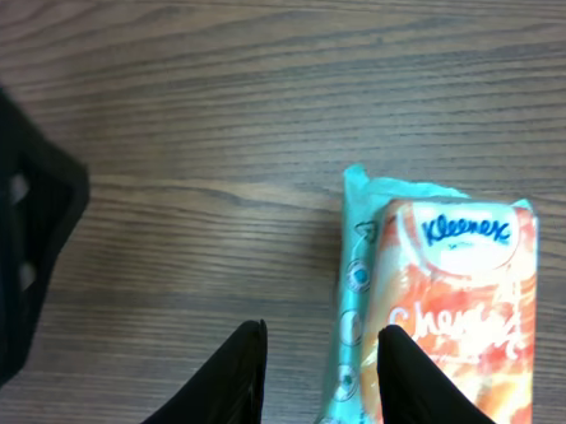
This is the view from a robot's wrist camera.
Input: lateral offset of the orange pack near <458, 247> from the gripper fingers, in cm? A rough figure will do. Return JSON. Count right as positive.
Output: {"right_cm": 4}
